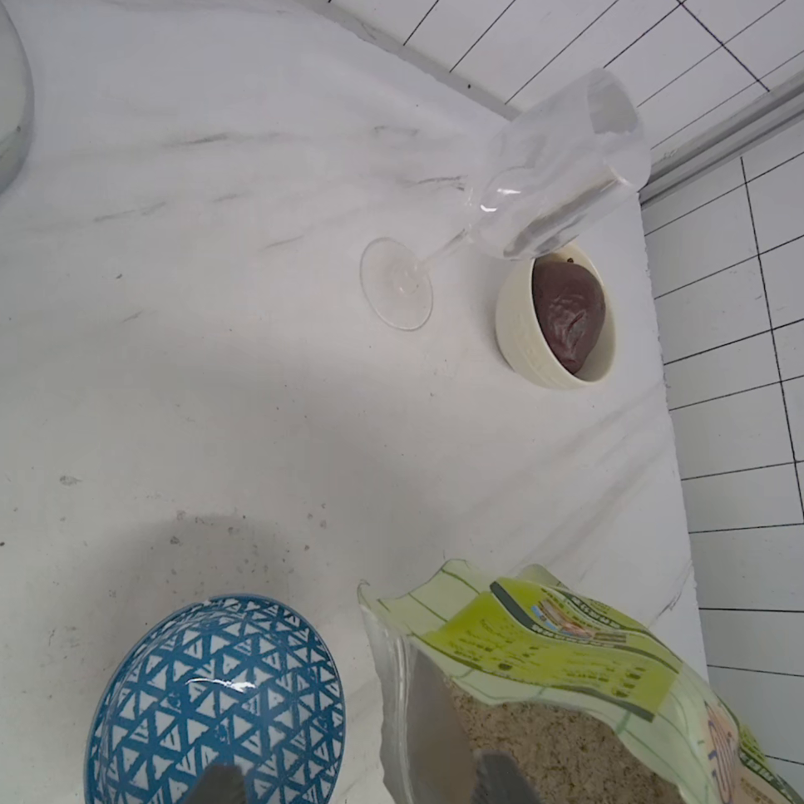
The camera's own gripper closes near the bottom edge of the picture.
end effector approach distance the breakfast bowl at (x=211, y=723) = 11.2 cm
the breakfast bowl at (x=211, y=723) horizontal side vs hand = left
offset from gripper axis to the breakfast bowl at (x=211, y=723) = left by 5.2 cm, down by 12.3 cm
